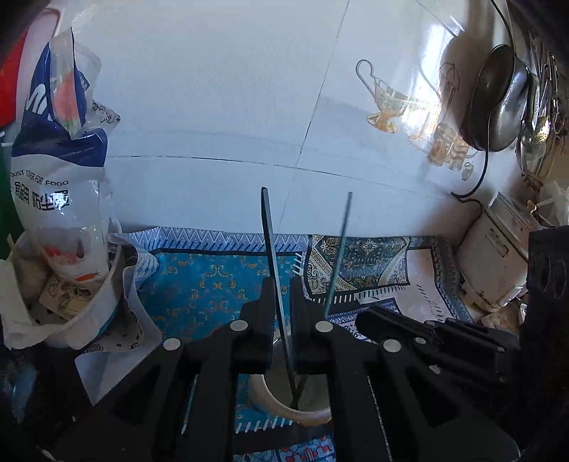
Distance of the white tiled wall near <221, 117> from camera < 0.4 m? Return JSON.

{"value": true}

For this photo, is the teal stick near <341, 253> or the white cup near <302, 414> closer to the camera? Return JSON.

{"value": "white cup"}

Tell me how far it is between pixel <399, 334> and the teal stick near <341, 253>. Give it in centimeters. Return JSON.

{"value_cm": 25.3}

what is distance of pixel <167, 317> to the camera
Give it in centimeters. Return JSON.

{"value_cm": 23.6}

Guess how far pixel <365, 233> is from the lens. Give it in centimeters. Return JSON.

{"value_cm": 37.5}

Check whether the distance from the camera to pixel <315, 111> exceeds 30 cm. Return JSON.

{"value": false}

